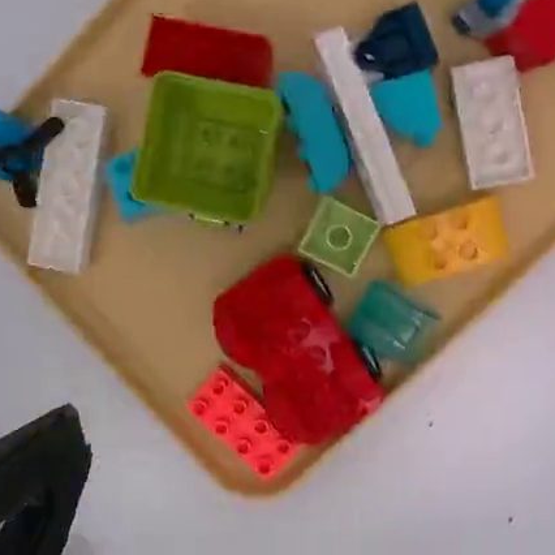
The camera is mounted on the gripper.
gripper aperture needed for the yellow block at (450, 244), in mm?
33 millimetres
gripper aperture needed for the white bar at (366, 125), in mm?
17 millimetres
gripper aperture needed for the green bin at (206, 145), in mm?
67 millimetres
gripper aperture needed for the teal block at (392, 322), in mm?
41 millimetres
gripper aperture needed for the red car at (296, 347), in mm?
51 millimetres
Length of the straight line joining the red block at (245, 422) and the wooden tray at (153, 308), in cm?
8.5 centimetres
